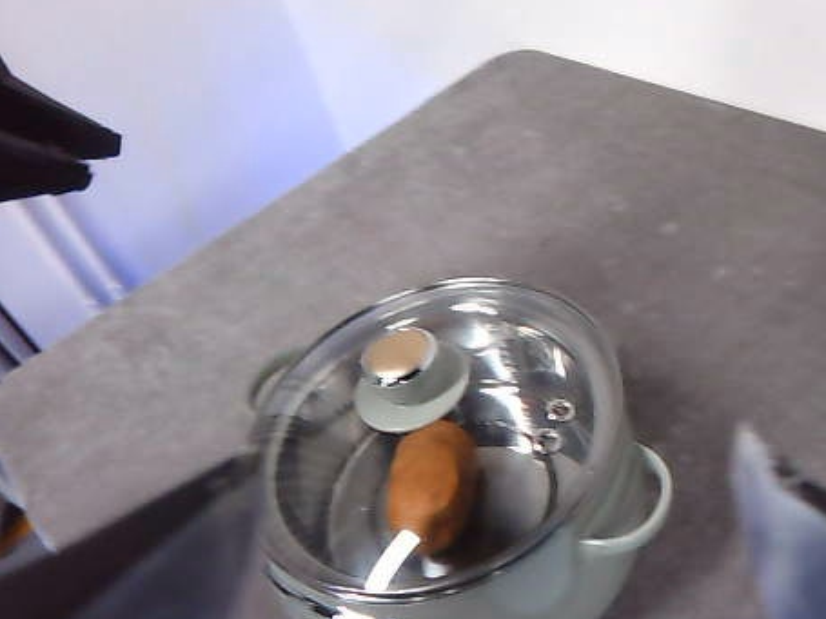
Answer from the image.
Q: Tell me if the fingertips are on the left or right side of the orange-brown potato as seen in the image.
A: Right
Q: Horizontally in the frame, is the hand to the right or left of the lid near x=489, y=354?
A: Right
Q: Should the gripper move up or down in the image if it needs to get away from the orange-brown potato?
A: Up
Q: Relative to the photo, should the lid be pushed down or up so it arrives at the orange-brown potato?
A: Down
